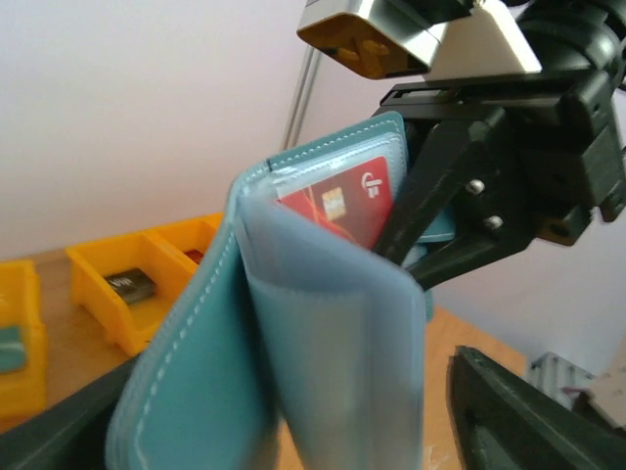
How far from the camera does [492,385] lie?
75 mm

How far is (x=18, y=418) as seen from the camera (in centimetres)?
37.1

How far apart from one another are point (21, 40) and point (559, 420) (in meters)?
0.617

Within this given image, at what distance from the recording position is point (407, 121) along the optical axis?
0.164 metres

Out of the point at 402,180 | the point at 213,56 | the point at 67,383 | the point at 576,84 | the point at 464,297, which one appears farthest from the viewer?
the point at 464,297

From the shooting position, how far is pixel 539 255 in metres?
0.729

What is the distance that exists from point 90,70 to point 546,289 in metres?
0.865

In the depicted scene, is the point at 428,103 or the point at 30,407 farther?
the point at 30,407

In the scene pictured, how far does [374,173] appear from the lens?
142mm

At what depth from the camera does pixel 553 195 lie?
5.86 inches

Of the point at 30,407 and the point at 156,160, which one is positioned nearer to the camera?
the point at 30,407

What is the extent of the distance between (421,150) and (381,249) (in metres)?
0.041

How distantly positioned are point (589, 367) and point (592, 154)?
31.65 inches

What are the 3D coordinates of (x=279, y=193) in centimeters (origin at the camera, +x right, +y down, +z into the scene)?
(-1.0, -1.2, 12.2)

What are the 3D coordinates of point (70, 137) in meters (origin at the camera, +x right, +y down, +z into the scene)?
(-0.353, -0.139, 0.561)

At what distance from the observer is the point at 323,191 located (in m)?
0.132

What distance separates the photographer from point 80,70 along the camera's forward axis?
0.527 metres

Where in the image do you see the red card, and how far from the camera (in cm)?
[342, 201], 13.7 cm

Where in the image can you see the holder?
(196, 392)
